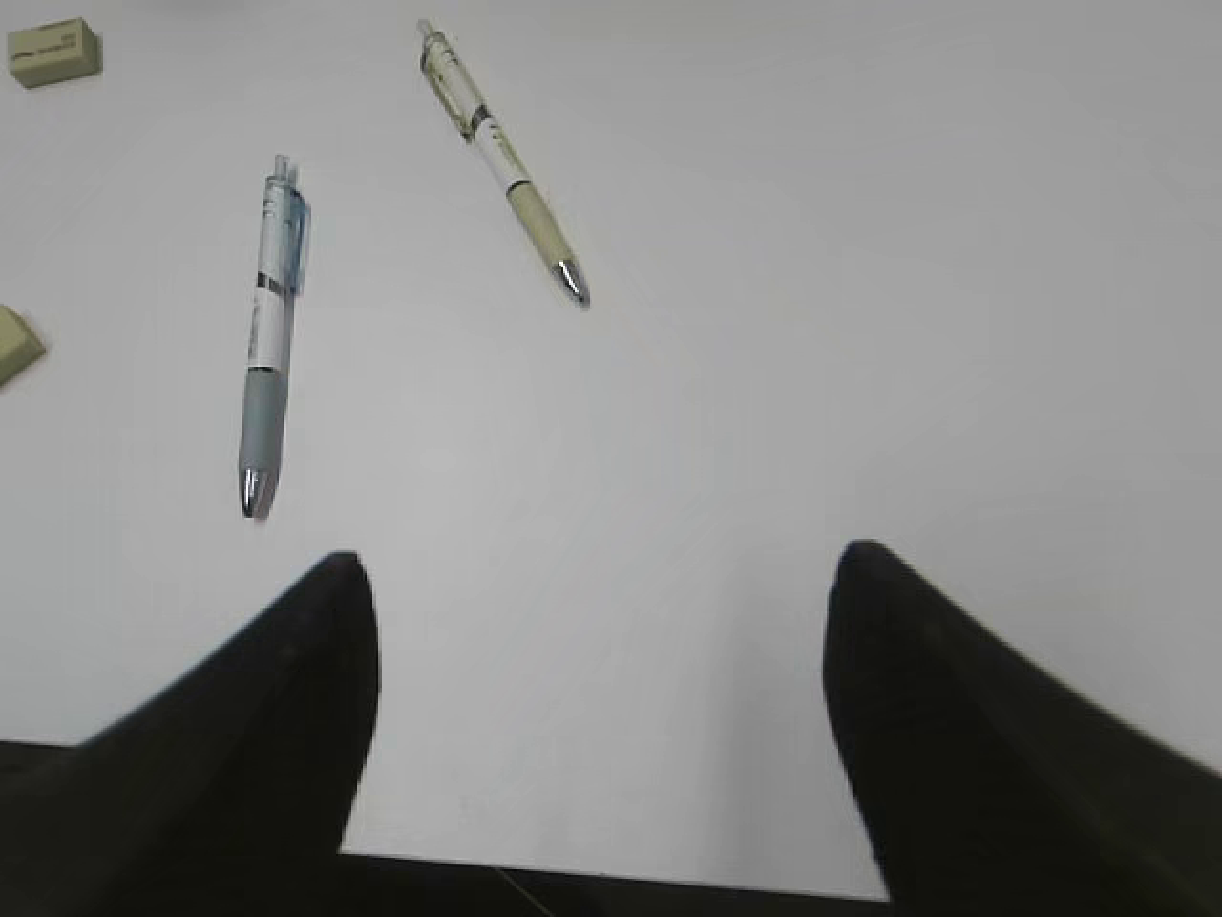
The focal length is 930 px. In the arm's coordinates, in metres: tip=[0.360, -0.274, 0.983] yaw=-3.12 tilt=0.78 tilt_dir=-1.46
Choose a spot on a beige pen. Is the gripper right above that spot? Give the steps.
Beige pen: pixel (443, 67)
Where the gripper would land: (646, 706)
Error right in the image ≈ -0.076 m
Error up in the image ≈ 0.251 m
Image right, in the arm's axes = (cos(yaw), sin(yaw)) = (cos(-3.12), sin(-3.12)) = (-1.000, -0.022)
Image up, in the arm's axes = (-sin(yaw), cos(yaw)) = (0.022, -1.000)
Move = error right × image right + error up × image up = -0.076 × (-1.000, -0.022) + 0.251 × (0.022, -1.000) = (0.082, -0.249) m
Target = tip + move = (0.360, -0.274) + (0.082, -0.249) = (0.442, -0.523) m
Length of the move = √(0.082² + (-0.249)²) = 0.262 m
Lined up (within 0.02 m)? 0.262 ≥ 0.02, so no
